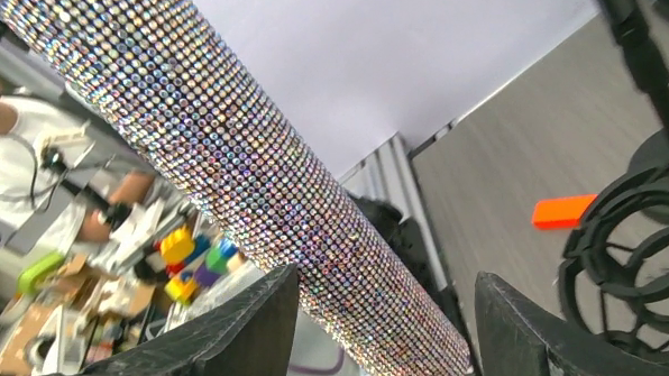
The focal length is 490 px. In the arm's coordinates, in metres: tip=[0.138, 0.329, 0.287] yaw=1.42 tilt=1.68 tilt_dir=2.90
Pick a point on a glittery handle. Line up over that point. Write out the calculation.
Glittery handle: pixel (101, 12)
Where the gripper would land: (413, 303)
Gap right in the picture ≈ -0.005 m
Gap up in the picture ≈ 0.015 m
Picture right, in the arm's axes = (cos(yaw), sin(yaw)) = (cos(1.42), sin(1.42)) = (0.150, 0.989)
Picture up, in the arm's axes = (-sin(yaw), cos(yaw)) = (-0.989, 0.150)
Move = gap right × picture right + gap up × picture up = -0.005 × (0.150, 0.989) + 0.015 × (-0.989, 0.150) = (-0.016, -0.003) m
Goal = tip + move = (0.138, 0.329) + (-0.016, -0.003) = (0.122, 0.326) m
Length of the move = √((-0.016)² + (-0.003)²) = 0.016 m
Lined up before the move (within 0.02 m)? 0.016 < 0.02, so yes
